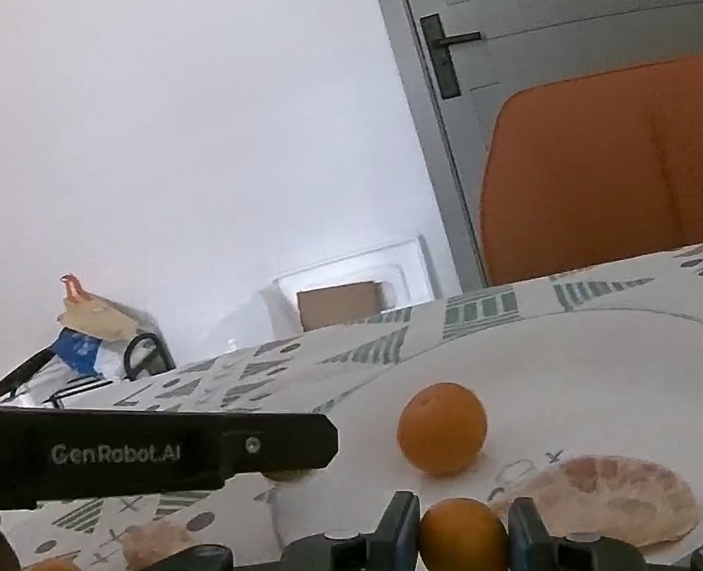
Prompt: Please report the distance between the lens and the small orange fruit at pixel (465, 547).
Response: 4 inches.

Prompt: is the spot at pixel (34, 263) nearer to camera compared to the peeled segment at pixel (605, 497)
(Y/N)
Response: N.

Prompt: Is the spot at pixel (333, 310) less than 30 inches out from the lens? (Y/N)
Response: N.

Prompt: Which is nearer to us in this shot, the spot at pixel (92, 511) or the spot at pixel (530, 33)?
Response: The spot at pixel (92, 511).

